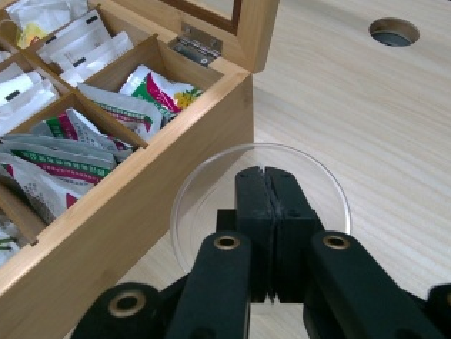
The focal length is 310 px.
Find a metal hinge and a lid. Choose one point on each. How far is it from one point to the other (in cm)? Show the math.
Metal hinge: at (196, 46), depth ~ 21.2 cm
Lid: at (236, 20), depth ~ 18.6 cm
Gap in the image plane ~ 2.8 cm
Depth gap = 21.2 - 18.6 = 2.6 cm
Straight-line distance = sqrt(gap in the image plane**2 + depth gap**2) = sqrt(2.8**2 + 2.6**2) = 3.8 cm
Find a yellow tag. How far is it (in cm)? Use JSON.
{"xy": [32, 33], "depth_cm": 24.8}
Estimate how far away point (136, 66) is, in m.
0.220
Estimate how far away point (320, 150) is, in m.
0.250
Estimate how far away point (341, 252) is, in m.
0.067
